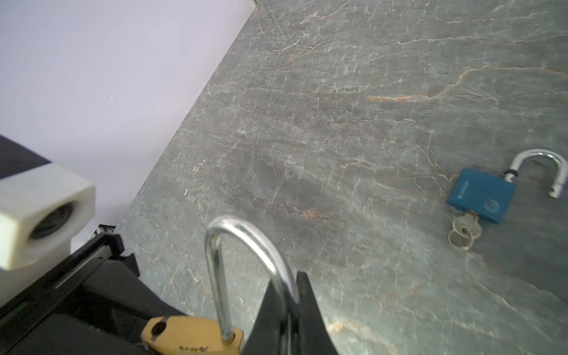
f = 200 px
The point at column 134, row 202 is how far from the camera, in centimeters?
48.4 centimeters
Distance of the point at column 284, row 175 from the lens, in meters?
0.297 meters
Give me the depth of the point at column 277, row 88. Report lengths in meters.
0.369 meters
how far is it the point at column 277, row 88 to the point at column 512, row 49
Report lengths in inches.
11.9 inches
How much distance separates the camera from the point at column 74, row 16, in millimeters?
361 millimeters
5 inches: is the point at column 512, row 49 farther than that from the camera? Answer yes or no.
yes
